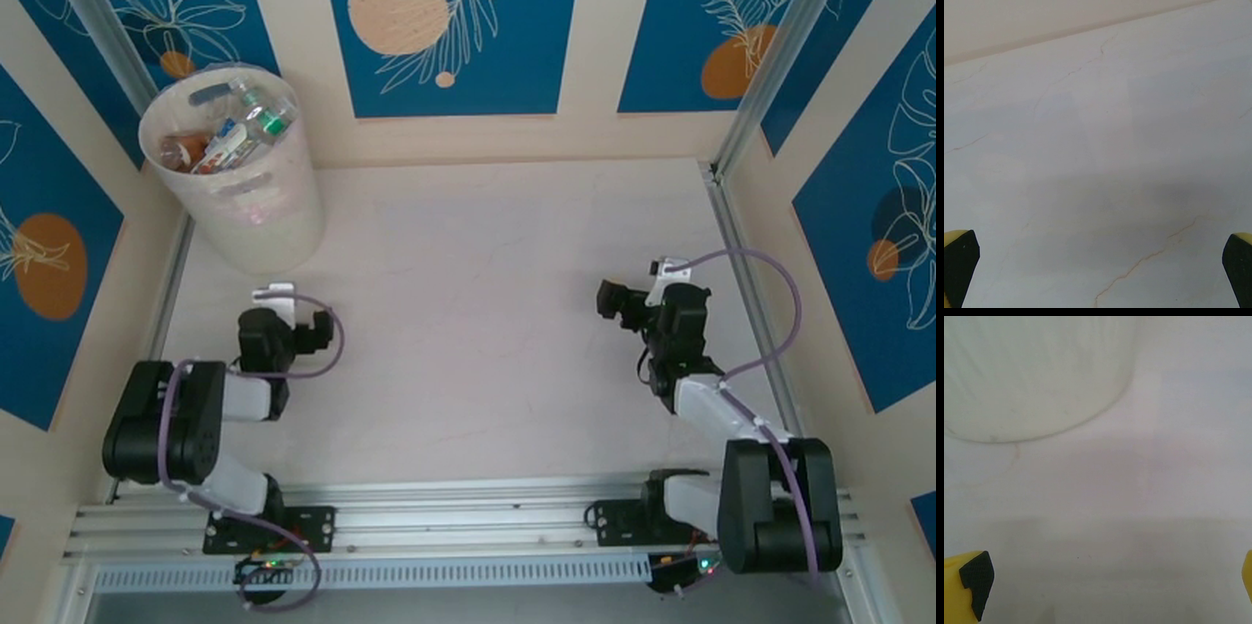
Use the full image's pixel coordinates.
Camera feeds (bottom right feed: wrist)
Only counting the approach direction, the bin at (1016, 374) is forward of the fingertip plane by 4 inches.
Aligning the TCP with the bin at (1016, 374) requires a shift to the left.
